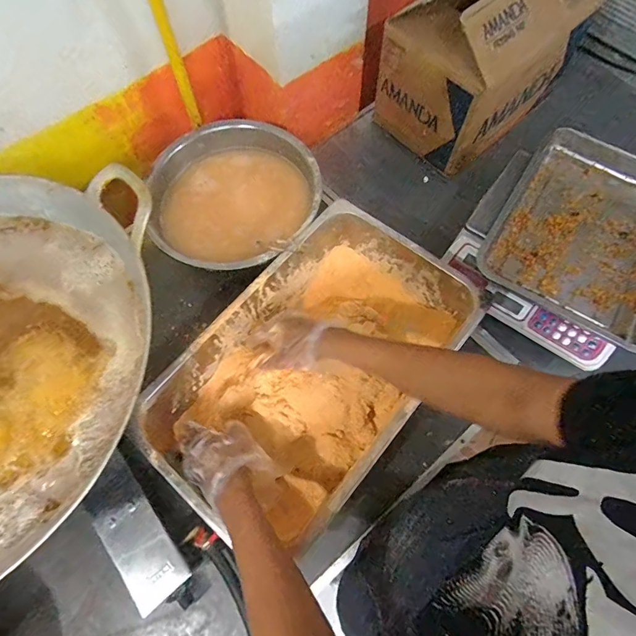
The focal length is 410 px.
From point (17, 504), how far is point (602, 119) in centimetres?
147.1

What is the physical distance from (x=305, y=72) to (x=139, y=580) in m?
0.910

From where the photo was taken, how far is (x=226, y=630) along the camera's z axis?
2.044ft

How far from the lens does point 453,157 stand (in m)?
0.883

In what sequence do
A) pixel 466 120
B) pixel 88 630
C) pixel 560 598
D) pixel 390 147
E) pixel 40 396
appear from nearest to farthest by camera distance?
pixel 560 598 → pixel 40 396 → pixel 88 630 → pixel 466 120 → pixel 390 147

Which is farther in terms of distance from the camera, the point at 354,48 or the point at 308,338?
the point at 354,48

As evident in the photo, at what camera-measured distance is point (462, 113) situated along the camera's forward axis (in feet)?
2.608

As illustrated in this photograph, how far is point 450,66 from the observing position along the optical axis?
72.9 centimetres

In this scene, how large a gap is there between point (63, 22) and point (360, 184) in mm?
646

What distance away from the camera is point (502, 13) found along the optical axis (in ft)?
2.236

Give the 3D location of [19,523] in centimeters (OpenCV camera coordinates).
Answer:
(-33.3, 23.0, 45.3)

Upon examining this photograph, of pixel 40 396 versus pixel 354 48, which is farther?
pixel 354 48

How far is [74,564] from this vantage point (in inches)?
25.69

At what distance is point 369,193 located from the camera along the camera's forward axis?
101.0 centimetres

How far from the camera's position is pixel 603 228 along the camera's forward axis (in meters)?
0.748

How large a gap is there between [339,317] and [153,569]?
489mm

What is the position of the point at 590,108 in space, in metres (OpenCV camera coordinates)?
(0.711, -0.547, 1.059)

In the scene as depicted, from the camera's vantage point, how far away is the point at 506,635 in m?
0.275

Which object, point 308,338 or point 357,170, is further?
point 357,170

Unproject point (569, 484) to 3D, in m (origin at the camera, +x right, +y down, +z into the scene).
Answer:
(0.209, 0.139, 0.338)

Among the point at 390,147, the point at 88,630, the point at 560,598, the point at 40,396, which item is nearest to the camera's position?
the point at 560,598

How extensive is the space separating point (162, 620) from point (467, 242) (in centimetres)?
80.8

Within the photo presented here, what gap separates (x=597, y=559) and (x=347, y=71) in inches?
35.62
